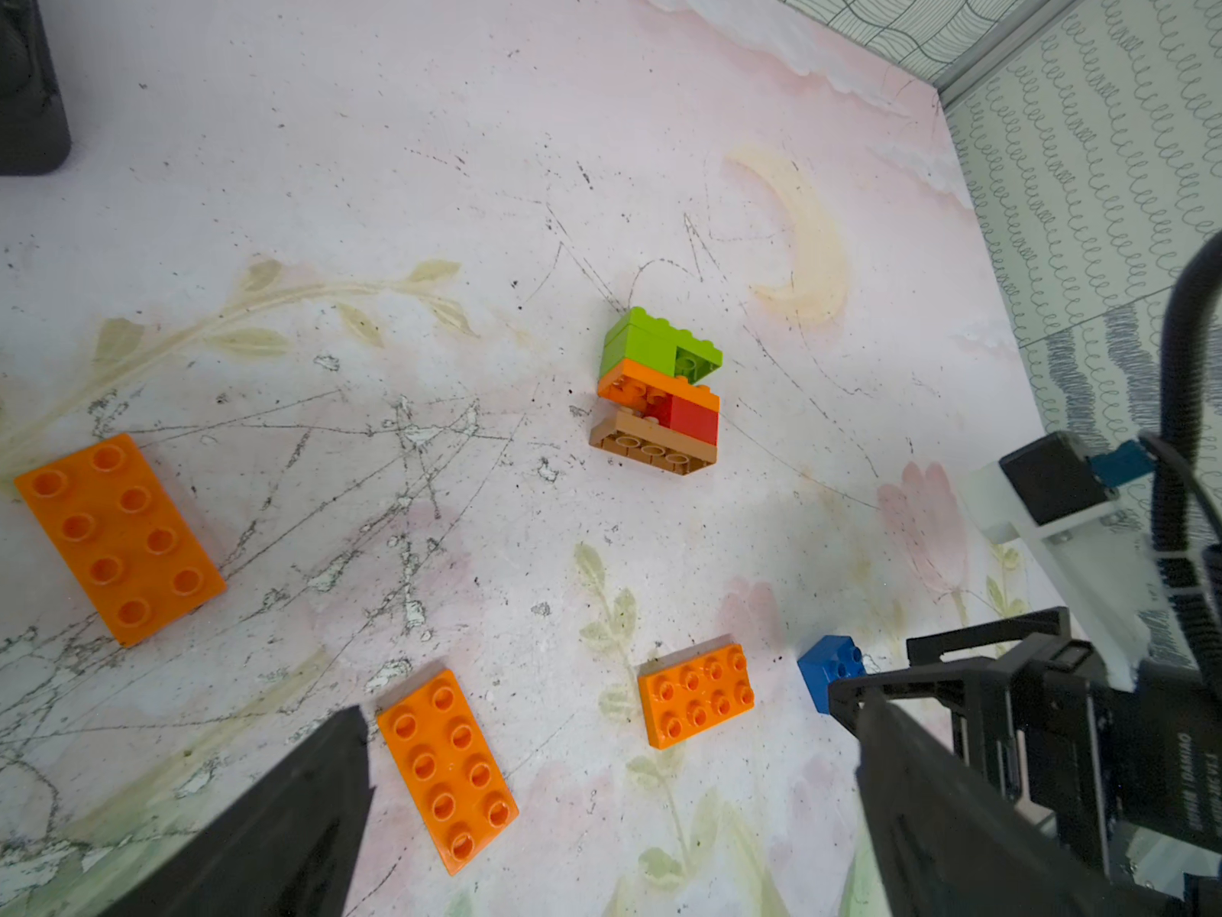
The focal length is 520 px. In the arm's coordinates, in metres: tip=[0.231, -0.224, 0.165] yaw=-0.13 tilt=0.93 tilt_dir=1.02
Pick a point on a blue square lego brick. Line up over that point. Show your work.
Blue square lego brick: at (828, 663)
Spot straight below the gripper: (454, 689)
Error right in the picture ≈ 0.215 m
Error up in the picture ≈ 0.007 m
Picture right, in the arm's axes = (cos(yaw), sin(yaw)) = (cos(-0.13), sin(-0.13)) = (0.992, -0.130)
Picture up, in the arm's axes = (-sin(yaw), cos(yaw)) = (0.130, 0.992)
Move = error right · picture right + error up · picture up = 0.215 · (0.992, -0.130) + 0.007 · (0.130, 0.992) = (0.214, -0.021) m
Goal = tip + move = (0.231, -0.224) + (0.214, -0.021) = (0.445, -0.245) m
Distance to move = √(0.214² + (-0.021)²) = 0.215 m
Lined up to begin with (within 0.02 m)? 0.215 ≥ 0.02, so no
